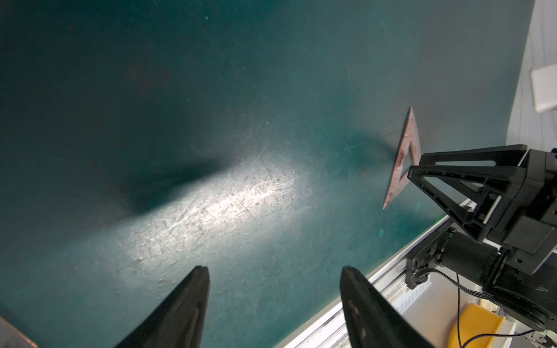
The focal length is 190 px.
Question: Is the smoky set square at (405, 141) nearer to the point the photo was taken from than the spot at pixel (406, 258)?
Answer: yes

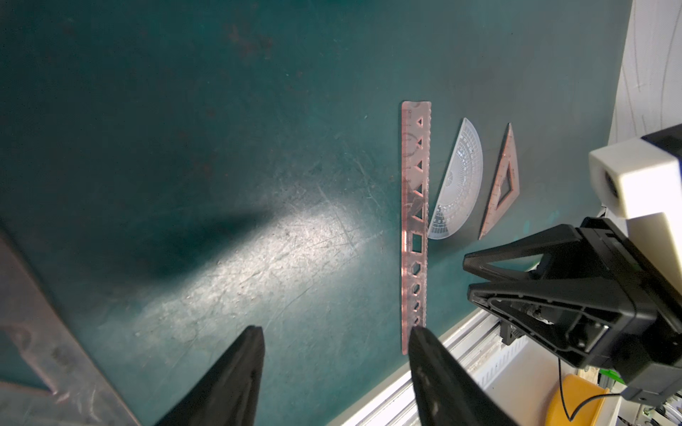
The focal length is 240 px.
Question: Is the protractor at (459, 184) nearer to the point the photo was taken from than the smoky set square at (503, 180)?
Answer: yes

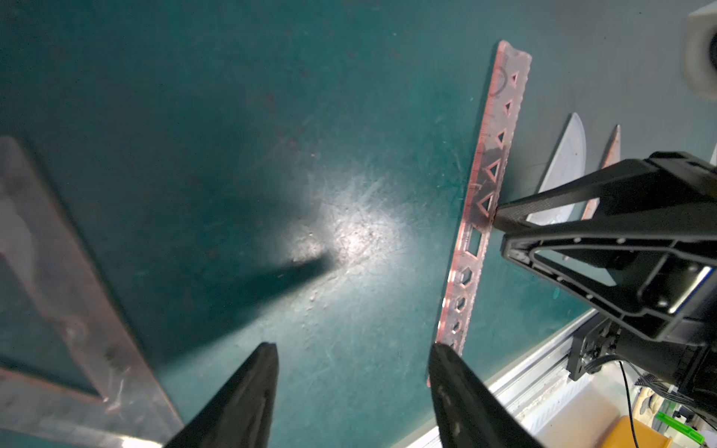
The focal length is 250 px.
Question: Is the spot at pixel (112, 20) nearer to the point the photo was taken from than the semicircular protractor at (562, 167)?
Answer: yes

